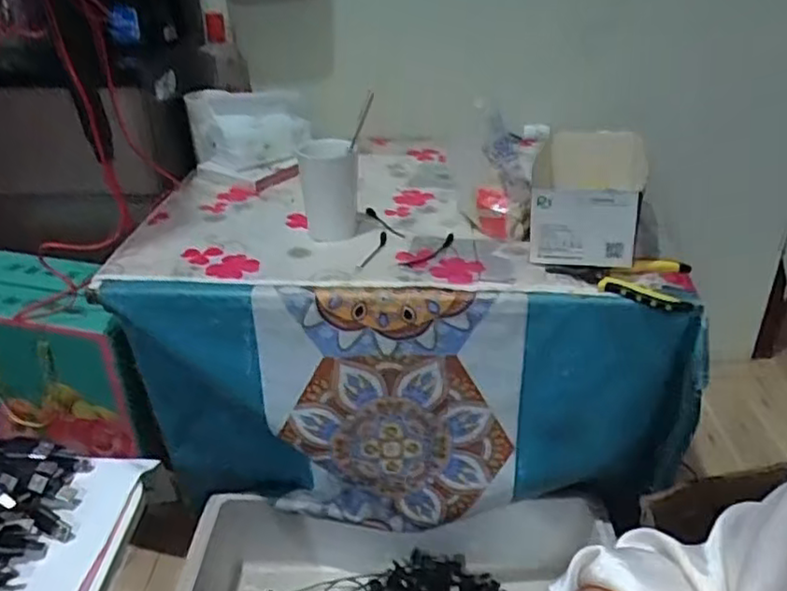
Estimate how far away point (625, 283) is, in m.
0.768
